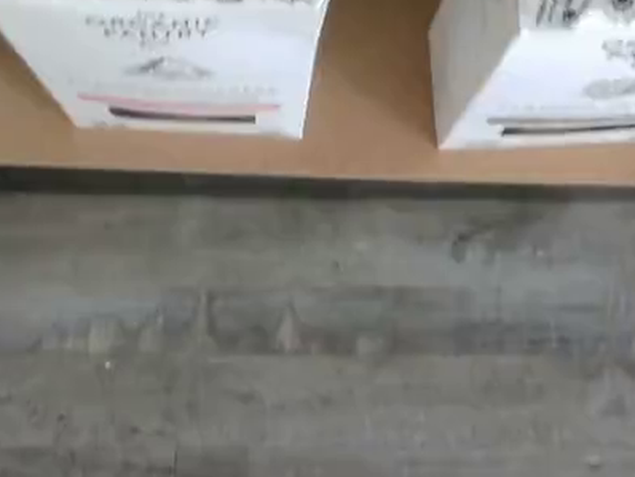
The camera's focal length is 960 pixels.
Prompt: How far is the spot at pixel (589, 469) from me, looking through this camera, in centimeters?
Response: Approximately 56.5 cm

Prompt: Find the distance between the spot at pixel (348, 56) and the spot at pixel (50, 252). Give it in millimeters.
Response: Approximately 208 mm

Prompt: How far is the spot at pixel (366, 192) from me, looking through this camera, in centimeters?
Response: Approximately 58.5 cm

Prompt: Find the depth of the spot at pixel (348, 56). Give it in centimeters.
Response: Approximately 52.6 cm

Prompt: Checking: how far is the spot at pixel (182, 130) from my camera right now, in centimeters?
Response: Approximately 50.2 cm

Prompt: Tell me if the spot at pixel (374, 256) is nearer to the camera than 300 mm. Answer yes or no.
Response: No

